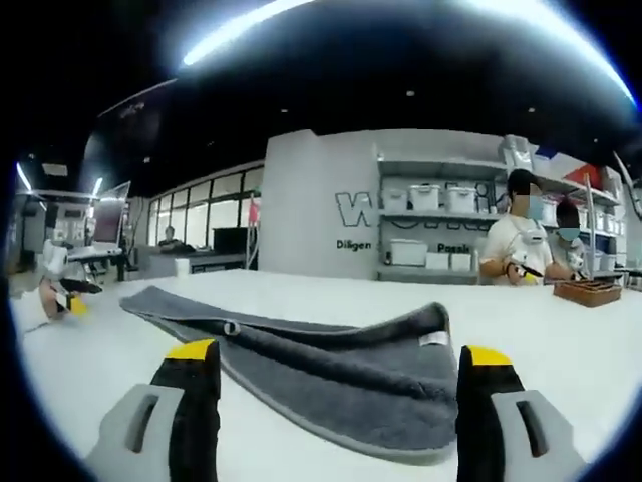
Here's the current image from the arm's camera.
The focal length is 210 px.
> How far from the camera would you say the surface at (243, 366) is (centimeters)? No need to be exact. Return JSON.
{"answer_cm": 23}
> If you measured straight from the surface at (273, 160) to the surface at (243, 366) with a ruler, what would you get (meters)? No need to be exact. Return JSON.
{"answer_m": 3.21}
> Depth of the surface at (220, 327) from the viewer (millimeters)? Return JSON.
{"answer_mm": 295}
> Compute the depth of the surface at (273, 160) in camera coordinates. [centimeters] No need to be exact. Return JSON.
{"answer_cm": 294}
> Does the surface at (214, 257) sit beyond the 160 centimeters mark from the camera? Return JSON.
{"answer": true}
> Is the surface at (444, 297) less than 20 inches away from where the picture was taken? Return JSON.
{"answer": false}
